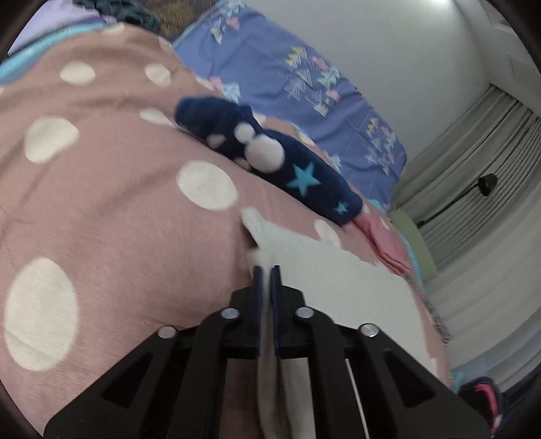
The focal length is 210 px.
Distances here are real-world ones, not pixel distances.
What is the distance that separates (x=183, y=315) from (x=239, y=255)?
74 mm

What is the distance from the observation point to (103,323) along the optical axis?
0.256ft

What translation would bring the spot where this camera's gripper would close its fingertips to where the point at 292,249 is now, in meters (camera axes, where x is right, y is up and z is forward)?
(0.026, 0.003, 0.088)

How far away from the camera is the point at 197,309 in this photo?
0.123m

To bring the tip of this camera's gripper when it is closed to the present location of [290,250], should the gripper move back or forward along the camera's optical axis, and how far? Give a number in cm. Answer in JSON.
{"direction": "forward", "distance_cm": 8.6}

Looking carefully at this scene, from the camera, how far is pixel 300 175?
0.338 m

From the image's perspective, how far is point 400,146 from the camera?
114.3cm

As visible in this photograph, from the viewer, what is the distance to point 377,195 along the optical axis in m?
1.155

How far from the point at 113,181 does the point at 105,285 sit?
3.51 inches

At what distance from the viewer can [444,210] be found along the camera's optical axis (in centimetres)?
109.5

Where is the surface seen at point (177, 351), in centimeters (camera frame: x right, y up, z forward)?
(-3.4, -4.9, 6.1)

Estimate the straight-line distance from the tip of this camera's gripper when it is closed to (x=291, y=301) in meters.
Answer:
0.041

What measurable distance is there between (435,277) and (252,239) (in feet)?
4.689

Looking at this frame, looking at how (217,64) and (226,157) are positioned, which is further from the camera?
(217,64)

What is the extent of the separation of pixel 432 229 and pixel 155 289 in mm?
1599

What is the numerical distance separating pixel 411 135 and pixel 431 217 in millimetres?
651

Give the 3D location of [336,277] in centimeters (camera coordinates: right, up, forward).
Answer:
(8.5, -7.1, 24.1)

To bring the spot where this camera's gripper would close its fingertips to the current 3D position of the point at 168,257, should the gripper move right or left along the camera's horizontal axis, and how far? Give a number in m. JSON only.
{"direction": "left", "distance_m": 0.070}

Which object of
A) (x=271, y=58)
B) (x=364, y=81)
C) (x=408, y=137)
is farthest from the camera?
(x=408, y=137)

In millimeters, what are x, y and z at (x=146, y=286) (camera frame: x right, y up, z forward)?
(-77, -42, 111)

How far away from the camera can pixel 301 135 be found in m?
0.644

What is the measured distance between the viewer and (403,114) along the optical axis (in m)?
1.121

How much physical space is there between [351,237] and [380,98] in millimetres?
1172

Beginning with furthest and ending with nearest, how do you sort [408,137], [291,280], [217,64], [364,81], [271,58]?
[408,137]
[364,81]
[271,58]
[217,64]
[291,280]

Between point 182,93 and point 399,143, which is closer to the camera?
point 182,93

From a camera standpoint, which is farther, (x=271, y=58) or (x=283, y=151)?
(x=271, y=58)

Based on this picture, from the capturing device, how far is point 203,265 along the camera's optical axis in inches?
5.83
